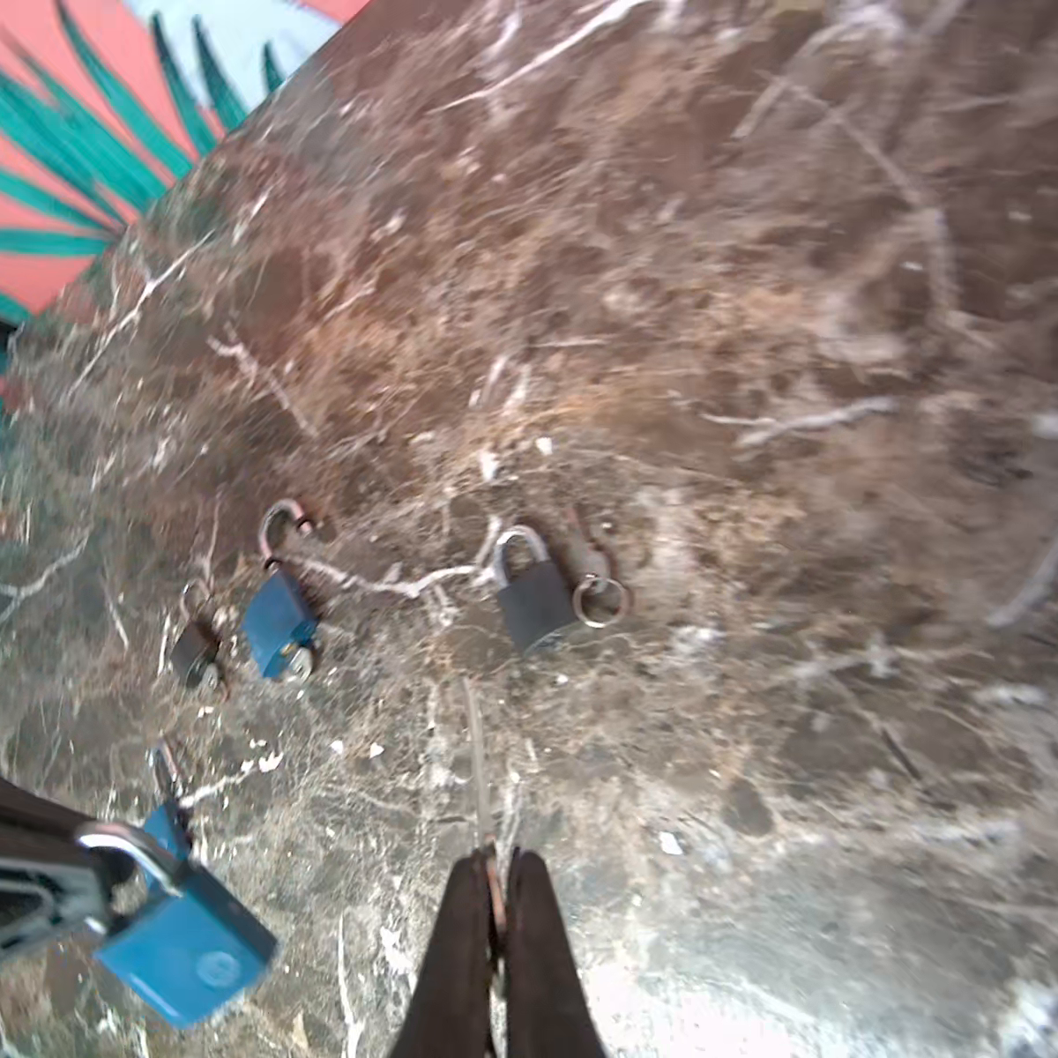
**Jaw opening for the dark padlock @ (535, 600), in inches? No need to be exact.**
1 inch

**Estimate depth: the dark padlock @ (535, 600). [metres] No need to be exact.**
0.24 metres

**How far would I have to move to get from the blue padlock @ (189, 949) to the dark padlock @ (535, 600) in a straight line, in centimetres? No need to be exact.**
15 centimetres

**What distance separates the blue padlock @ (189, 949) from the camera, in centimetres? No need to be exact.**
16 centimetres

